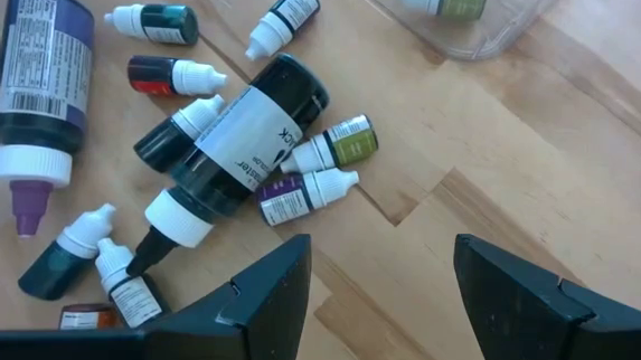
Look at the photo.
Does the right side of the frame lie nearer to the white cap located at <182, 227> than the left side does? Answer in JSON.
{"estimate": "no"}

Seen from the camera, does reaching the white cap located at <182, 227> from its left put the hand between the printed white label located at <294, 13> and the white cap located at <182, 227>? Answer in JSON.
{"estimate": "no"}

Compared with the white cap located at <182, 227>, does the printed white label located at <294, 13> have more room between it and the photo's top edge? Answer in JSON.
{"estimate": "no"}

